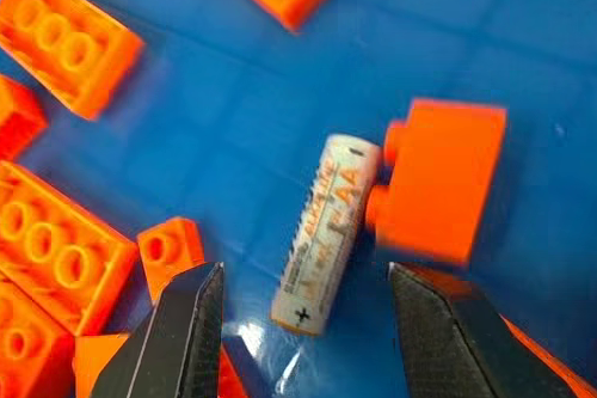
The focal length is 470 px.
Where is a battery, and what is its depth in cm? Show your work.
Position in the image: (326, 236)
Opposite edges: (293, 330), (357, 137)
Apparent span = sqrt((357 - 293)^2 + (330 - 137)^2) = 203 px
Real span ≈ 4.7 cm
Distance from the camera = focal length * real span / apparent span = 470 * 4.7 / 203 = 10.9 cm
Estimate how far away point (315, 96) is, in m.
0.127
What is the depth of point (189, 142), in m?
0.141
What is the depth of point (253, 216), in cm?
13.0
